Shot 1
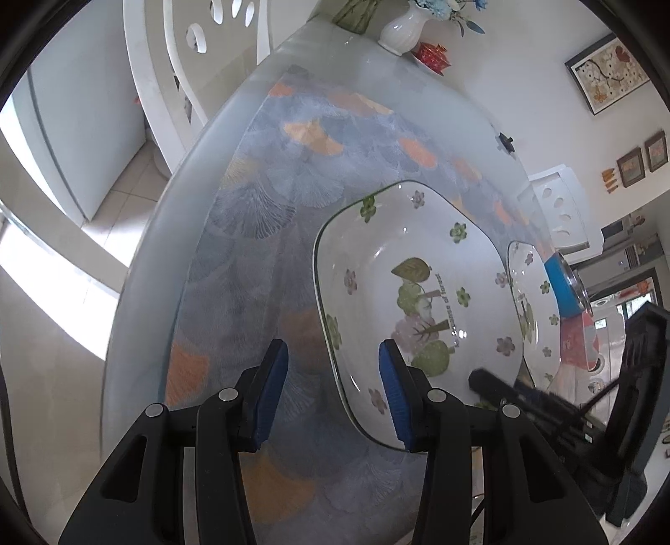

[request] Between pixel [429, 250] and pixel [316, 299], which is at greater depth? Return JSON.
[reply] {"value": "pixel [429, 250]"}
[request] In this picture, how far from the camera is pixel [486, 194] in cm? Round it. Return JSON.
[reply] {"value_cm": 33}
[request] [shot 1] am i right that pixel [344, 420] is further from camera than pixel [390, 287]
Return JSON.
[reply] {"value": false}
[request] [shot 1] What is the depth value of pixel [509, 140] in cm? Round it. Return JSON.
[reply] {"value_cm": 60}
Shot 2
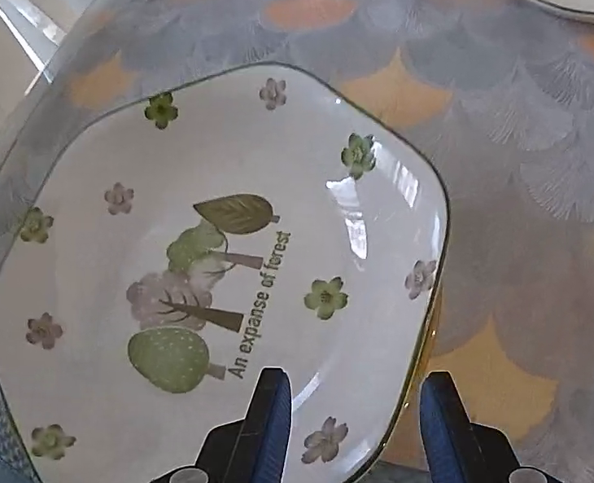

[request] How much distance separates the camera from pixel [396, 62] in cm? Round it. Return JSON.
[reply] {"value_cm": 26}
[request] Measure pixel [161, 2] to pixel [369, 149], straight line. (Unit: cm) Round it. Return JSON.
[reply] {"value_cm": 25}
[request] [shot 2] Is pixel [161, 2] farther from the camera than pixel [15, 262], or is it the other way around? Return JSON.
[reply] {"value": "pixel [161, 2]"}
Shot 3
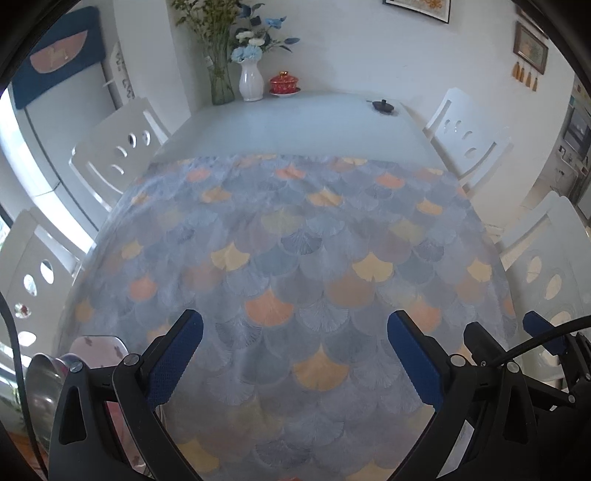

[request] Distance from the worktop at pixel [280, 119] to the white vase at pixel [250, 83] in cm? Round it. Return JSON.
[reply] {"value_cm": 25}
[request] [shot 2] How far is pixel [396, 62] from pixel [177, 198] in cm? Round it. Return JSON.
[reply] {"value_cm": 14}
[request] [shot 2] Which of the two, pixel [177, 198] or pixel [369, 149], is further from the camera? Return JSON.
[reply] {"value": "pixel [177, 198]"}
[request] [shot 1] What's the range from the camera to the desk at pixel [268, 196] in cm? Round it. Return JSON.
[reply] {"value_cm": 16}
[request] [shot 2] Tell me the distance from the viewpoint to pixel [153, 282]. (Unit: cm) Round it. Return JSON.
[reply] {"value_cm": 21}
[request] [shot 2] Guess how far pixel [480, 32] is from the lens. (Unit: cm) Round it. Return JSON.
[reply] {"value_cm": 25}
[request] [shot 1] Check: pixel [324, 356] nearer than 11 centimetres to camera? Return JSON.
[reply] {"value": false}
